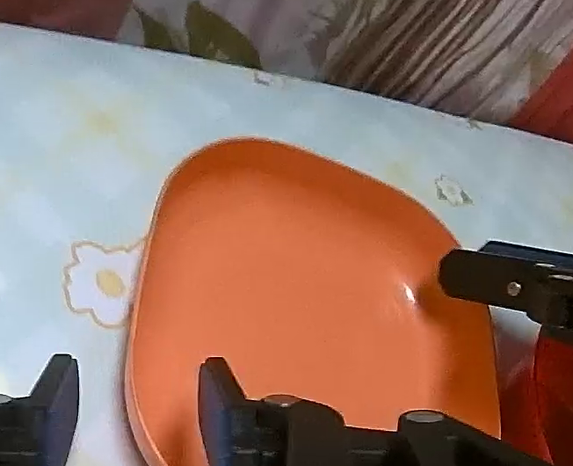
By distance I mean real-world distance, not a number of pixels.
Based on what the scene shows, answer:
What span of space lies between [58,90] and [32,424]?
0.197 m

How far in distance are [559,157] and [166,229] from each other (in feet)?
1.162

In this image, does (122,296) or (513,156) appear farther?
(513,156)

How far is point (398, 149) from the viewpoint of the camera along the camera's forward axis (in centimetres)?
36.0

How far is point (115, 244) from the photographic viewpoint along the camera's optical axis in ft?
0.777

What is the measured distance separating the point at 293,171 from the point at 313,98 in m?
0.114

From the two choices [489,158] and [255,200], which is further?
[489,158]

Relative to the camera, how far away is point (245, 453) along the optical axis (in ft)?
0.346

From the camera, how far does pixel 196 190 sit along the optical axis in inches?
9.09

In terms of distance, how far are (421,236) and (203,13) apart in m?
0.199

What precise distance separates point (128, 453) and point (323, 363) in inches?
2.95

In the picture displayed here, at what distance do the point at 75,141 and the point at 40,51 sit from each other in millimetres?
56

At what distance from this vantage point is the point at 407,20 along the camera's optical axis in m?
0.404

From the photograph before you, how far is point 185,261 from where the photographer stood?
0.725ft

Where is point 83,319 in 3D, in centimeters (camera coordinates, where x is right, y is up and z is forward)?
(-6.8, -3.0, 21.5)

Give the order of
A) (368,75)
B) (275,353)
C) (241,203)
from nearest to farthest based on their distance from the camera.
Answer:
(275,353) < (241,203) < (368,75)

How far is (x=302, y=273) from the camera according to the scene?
0.247 meters

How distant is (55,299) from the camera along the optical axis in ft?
0.701

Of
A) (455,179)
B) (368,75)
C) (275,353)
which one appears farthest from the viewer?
(368,75)

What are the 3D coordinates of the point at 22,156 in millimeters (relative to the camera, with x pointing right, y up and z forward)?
(-100, 30, 236)

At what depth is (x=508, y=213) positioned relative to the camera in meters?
0.381

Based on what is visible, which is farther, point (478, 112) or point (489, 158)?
point (478, 112)

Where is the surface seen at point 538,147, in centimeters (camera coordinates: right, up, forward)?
(18.8, 6.0, 45.7)
